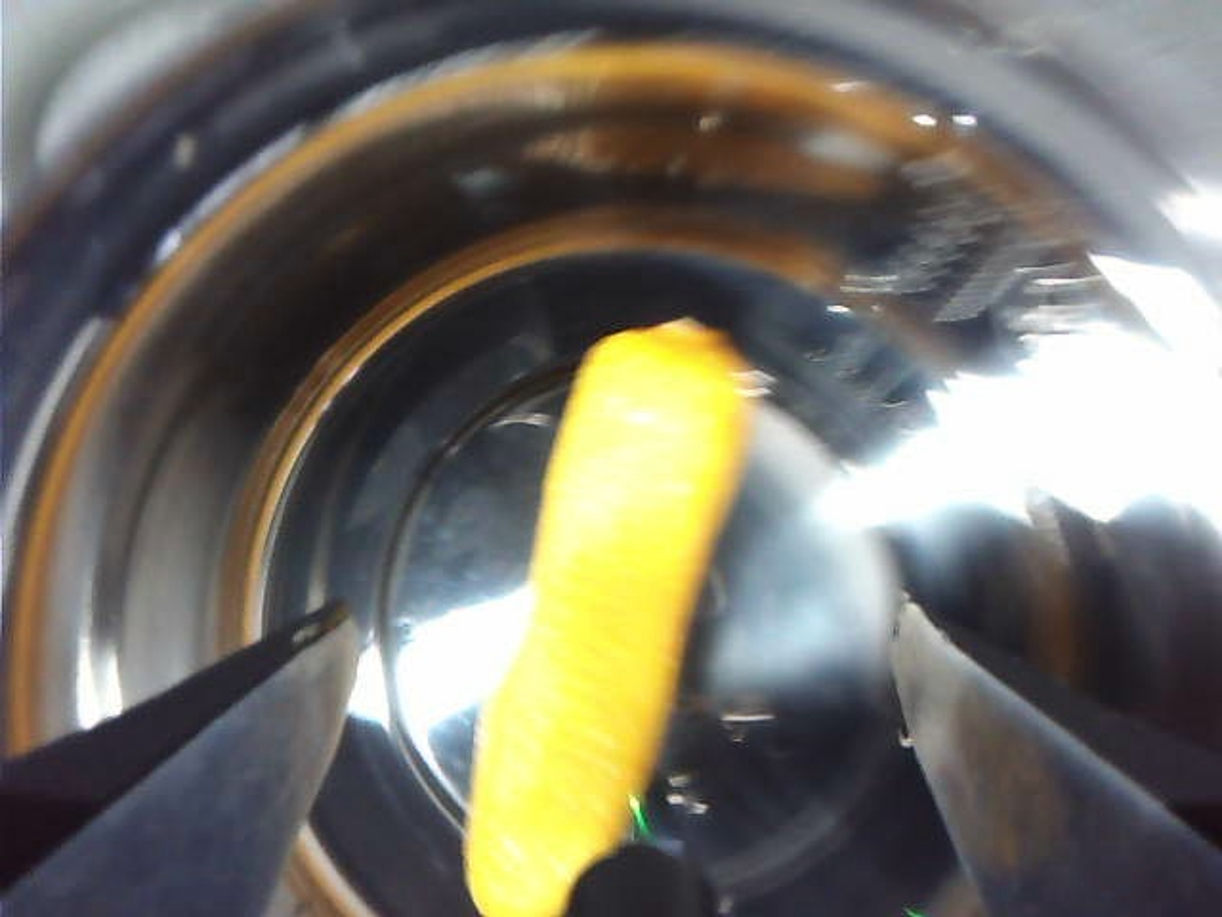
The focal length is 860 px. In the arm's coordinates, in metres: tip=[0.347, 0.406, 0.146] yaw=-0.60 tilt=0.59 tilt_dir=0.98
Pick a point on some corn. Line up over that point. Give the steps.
Corn: pixel (608, 633)
Spot straight below the gripper: (624, 626)
Error right in the picture ≈ -0.003 m
Error up in the picture ≈ -0.001 m
Picture right, in the arm's axes = (cos(yaw), sin(yaw)) = (cos(-0.60), sin(-0.60)) = (0.825, -0.565)
Picture up, in the arm's axes = (-sin(yaw), cos(yaw)) = (0.565, 0.825)
Move = error right · picture right + error up · picture up = -0.003 · (0.825, -0.565) + (-0.001) · (0.565, 0.825) = (-0.003, 0.001) m
Target = tip + move = (0.347, 0.406) + (-0.003, 0.001) = (0.344, 0.407) m
Distance to move = √((-0.003)² + 0.001²) = 0.003 m
Lined up already (within 0.02 m)? 0.003 < 0.02, so yes
